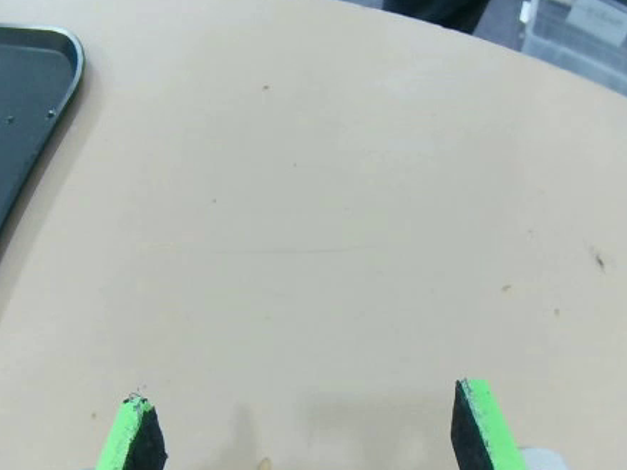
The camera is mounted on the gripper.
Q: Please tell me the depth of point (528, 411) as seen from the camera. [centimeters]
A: 25.9 centimeters.
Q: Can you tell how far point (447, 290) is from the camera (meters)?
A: 0.285 meters.
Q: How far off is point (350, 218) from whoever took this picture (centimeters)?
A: 30.2 centimeters.
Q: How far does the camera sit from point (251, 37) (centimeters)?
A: 35.5 centimeters.
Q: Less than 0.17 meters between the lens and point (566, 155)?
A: No.
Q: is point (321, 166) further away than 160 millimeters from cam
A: Yes.
